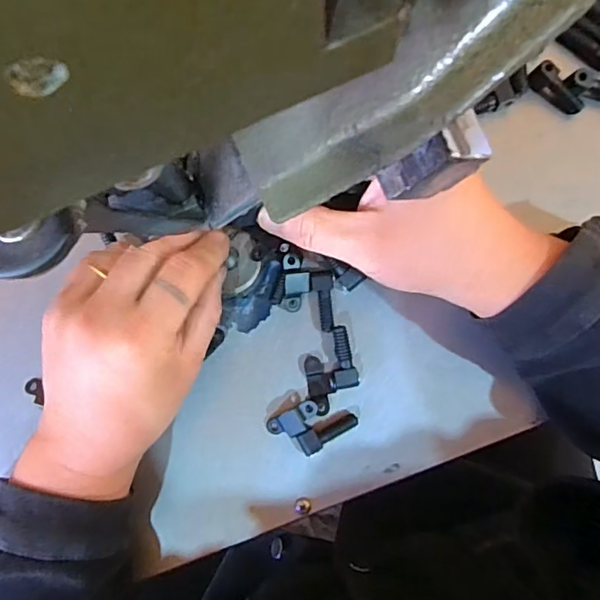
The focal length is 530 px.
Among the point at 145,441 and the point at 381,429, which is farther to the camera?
the point at 381,429

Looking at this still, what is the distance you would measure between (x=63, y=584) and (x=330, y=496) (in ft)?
0.485

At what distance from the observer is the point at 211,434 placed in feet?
1.027

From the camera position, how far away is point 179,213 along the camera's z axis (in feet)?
0.653

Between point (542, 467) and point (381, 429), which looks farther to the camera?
point (542, 467)

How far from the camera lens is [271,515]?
0.306 metres

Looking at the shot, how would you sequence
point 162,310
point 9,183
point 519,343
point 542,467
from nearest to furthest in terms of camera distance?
point 9,183 → point 162,310 → point 519,343 → point 542,467

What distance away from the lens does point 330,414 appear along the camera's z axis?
1.016 ft

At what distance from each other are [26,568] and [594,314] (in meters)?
0.280

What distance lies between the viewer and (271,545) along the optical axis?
1.544ft

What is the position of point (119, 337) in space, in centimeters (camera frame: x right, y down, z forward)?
(-7.6, 1.6, 22.0)

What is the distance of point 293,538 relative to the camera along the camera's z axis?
47.1 centimetres

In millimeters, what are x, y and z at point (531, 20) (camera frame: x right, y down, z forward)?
(39, -47, 95)

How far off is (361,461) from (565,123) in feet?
0.778

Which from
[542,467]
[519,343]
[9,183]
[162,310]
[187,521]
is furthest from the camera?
[542,467]

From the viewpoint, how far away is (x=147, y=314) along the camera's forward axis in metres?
0.226

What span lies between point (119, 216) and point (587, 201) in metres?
0.273

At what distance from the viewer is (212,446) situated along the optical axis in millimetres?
313

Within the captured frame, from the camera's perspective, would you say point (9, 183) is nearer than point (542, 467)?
Yes

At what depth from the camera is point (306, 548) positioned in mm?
456

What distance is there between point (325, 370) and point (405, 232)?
0.114 m

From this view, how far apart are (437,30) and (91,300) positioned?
18.1 centimetres

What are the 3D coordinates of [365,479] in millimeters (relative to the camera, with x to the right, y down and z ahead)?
(38, 105, 308)
